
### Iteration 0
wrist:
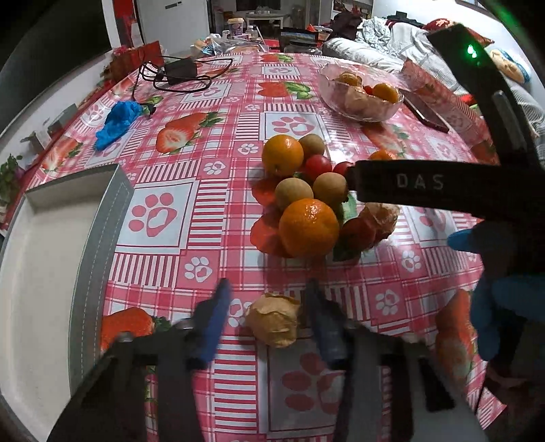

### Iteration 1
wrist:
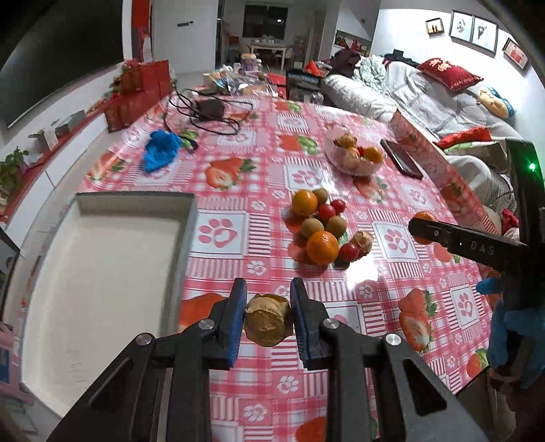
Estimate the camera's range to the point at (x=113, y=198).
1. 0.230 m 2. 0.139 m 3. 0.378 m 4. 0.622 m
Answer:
1
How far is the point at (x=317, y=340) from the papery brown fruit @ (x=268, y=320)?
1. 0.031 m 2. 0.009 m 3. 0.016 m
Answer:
1
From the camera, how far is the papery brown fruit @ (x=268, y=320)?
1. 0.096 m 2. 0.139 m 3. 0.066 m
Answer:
1
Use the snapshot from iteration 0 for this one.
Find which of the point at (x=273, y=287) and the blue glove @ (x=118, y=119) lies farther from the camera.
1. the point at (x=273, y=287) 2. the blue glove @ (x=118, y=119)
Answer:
2
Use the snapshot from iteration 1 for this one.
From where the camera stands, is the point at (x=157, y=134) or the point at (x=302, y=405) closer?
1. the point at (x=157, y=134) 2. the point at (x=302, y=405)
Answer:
2
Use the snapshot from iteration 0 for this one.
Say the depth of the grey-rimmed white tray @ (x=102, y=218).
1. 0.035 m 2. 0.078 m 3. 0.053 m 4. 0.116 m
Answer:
4
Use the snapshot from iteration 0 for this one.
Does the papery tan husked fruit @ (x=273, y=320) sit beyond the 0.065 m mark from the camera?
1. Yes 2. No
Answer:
1
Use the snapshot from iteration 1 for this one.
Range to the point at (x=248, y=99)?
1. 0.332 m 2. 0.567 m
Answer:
2
